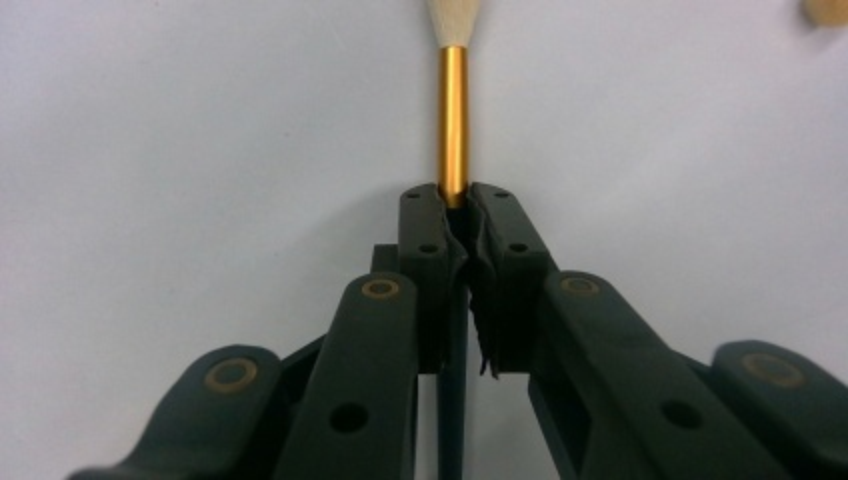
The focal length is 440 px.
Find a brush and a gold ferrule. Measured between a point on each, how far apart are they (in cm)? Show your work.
Brush: at (451, 75), depth ≈ 10.0 cm
Gold ferrule: at (455, 141), depth ≈ 10.2 cm
Difference in the image plane ≈ 1.5 cm
Depth difference = 10.2 - 10.0 = 0.2 cm
Distance = sqrt(difference in the image plane^2 + depth difference^2) = sqrt(1.5^2 + 0.2^2) = 1.5 cm
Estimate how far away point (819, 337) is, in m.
0.116
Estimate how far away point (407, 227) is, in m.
0.085
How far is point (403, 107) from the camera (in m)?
0.105
